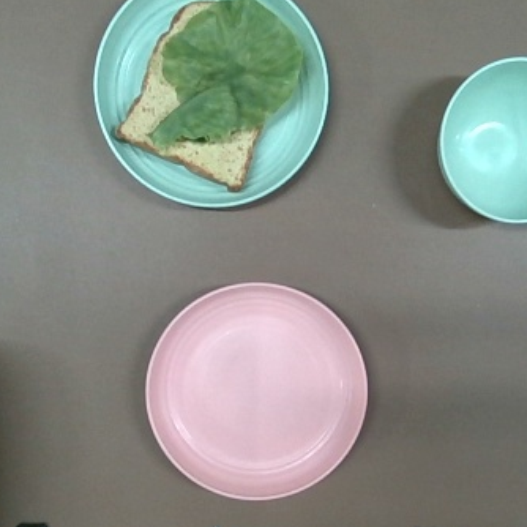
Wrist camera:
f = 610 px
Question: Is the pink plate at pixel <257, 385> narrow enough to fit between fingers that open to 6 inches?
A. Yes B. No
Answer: B. No

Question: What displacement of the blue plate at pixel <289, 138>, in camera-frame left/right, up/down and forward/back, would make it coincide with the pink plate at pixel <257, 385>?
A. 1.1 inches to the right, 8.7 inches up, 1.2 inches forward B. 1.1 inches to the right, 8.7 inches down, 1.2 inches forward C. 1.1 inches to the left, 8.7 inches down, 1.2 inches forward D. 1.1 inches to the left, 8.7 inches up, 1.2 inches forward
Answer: C. 1.1 inches to the left, 8.7 inches down, 1.2 inches forward

